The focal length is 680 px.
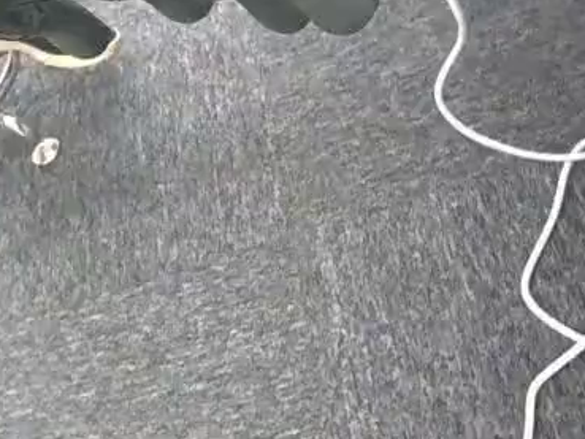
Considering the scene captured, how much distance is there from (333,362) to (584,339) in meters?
0.216

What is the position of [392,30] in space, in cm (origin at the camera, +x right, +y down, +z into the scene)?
(11.4, -22.2, 84.5)

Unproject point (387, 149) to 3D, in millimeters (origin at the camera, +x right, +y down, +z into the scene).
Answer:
(100, -74, 764)

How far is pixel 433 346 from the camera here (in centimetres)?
63.6

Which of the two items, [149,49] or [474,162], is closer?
[474,162]

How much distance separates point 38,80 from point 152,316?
47.0 centimetres

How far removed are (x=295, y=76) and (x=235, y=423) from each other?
431mm

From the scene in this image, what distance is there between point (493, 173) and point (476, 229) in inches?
2.54

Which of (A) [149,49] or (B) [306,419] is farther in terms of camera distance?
(A) [149,49]

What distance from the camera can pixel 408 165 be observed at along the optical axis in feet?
2.447

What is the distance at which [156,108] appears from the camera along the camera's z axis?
35.71 inches

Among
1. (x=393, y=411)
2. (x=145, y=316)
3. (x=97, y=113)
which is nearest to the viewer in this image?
(x=393, y=411)

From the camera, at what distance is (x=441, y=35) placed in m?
0.819

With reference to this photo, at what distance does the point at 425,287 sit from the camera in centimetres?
66.9

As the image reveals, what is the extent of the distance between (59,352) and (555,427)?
0.523 metres

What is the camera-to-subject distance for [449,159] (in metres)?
0.733

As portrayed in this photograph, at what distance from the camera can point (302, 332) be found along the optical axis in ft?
2.242

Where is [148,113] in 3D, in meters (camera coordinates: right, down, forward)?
(-0.196, -0.142, 0.909)

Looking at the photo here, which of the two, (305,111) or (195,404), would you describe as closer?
(195,404)

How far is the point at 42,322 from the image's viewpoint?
792mm

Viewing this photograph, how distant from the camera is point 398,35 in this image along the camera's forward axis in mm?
839

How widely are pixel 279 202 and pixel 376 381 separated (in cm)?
23.8

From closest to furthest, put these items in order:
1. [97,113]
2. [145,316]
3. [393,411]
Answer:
[393,411] → [145,316] → [97,113]
